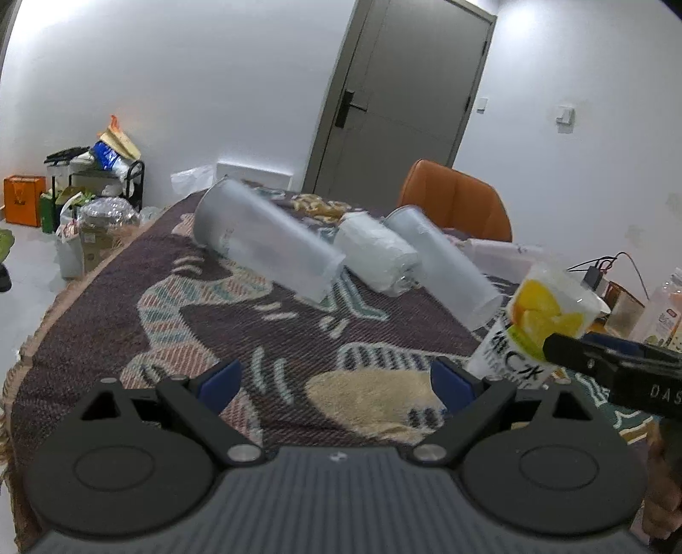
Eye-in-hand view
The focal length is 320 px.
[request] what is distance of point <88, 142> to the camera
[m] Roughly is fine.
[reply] Estimated at 1.37 metres.
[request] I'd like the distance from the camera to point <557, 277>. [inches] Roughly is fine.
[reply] That's 7 inches.
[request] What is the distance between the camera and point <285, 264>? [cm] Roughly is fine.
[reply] The camera is 30 centimetres from point <285, 264>.
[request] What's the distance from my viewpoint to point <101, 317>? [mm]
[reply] About 198 millimetres from the camera.
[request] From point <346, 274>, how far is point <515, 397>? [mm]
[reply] Approximately 301 millimetres.
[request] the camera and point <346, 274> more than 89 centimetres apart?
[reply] no
